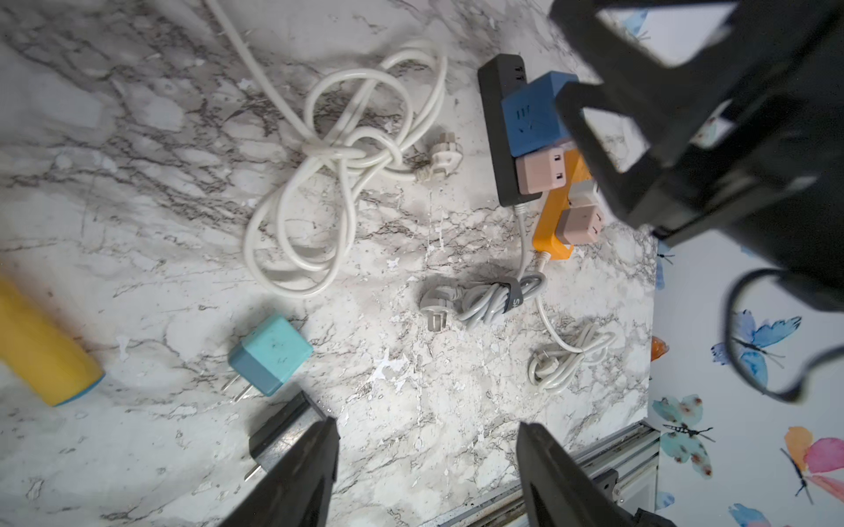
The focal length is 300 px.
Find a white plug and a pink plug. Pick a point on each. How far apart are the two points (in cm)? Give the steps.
White plug: pixel (584, 193), depth: about 39.2 cm
Pink plug: pixel (540, 175), depth: about 32.7 cm
Difference across the image: about 8.3 cm
Depth difference = 39.2 - 32.7 = 6.5 cm
Distance = sqrt(difference across the image^2 + depth difference^2) = sqrt(8.3^2 + 6.5^2) = 10.5 cm
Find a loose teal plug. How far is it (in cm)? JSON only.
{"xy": [268, 352], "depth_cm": 22.2}
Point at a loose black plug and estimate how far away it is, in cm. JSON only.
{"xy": [274, 437], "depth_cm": 22.6}
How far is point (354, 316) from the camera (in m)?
0.28
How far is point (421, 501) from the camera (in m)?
0.33
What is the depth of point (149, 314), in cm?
20.6
